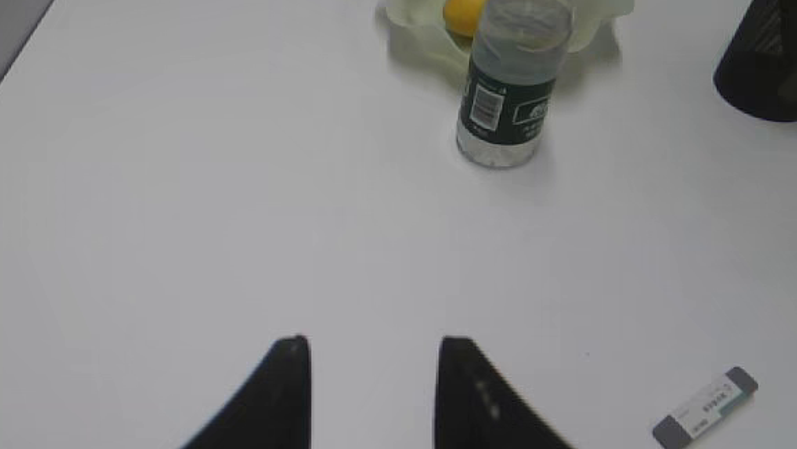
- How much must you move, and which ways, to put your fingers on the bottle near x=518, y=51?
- That's 0.093 m right, 0.013 m up and 0.322 m forward.
